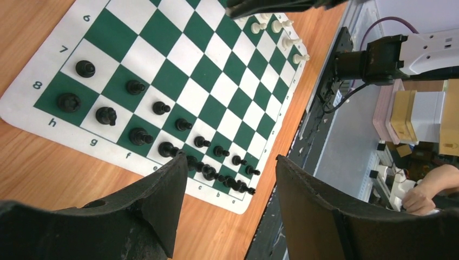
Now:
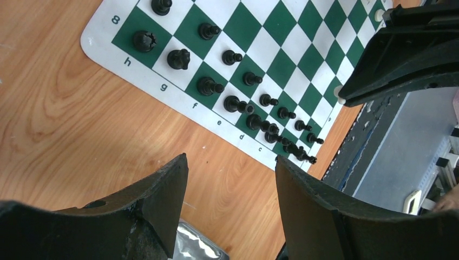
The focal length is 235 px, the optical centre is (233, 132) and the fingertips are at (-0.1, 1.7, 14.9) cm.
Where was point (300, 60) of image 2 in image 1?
[230, 103]
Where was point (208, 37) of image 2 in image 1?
[136, 93]
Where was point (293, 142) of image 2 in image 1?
[231, 177]
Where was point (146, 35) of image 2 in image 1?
[69, 99]
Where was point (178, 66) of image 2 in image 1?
[107, 122]
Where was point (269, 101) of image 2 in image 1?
[203, 142]
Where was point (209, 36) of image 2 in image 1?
[136, 92]
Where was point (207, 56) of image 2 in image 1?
[137, 109]
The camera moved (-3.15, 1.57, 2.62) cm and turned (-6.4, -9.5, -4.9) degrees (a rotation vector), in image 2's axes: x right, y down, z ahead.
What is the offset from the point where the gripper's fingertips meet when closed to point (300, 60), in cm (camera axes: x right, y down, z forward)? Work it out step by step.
Same point in image 1: (230, 103)
Lens distortion: small
Corrected for the turn = (230, 103) rotated by (6.4, 9.5, 4.9) degrees = (273, 77)
Parallax in x = 273 - 300 = -27 px
Pixels from centre = 273 - 233 = 40 px
Depth = (focal length * move right - pixels from centre * move ahead) / parallax = (235 * (-3.15) - 40 * 2.62) / (-27) = (-740.25 - 104.8) / (-27) = -845.05 / (-27) = 31.3 cm
Right of the camera = (x - centre x) * depth / focal length = (300 - 233) * 31.3 / 235 = 8.9 cm
Down from the camera = (y - centre y) * depth / focal length = (60 - 132) * 31.3 / 235 = -9.6 cm
Offset = (right, down, depth) - fingertips = (8.9, -9.6, 31.3) - (-0.1, 1.7, 14.9) = (9.0, -11.3, 16.4) cm
Would the fingertips close on that exact spot? no
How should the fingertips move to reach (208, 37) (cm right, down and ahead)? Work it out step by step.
Same point in image 1: (136, 93)
Lens distortion: small
Corrected for the turn = (136, 93) rotated by (6.4, 9.5, 4.9) degrees = (182, 62)
Parallax in x = 182 - 208 = -26 px
Pixels from centre = 182 - 233 = -51 px
Depth = (focal length * move right - pixels from centre * move ahead) / parallax = (235 * (-3.15) - (-51) * 2.62) / (-26) = (-740.25 - (-133.62)) / (-26) = -606.63 / (-26) = 23.3 cm
Right of the camera = (x - centre x) * depth / focal length = (208 - 233) * 23.3 / 235 = -2.5 cm
Down from the camera = (y - centre y) * depth / focal length = (37 - 132) * 23.3 / 235 = -9.4 cm
Offset = (right, down, depth) - fingertips = (-2.5, -9.4, 23.3) - (-0.1, 1.7, 14.9) = (-2.4, -11.1, 8.4) cm
Would the fingertips close on that exact spot? no
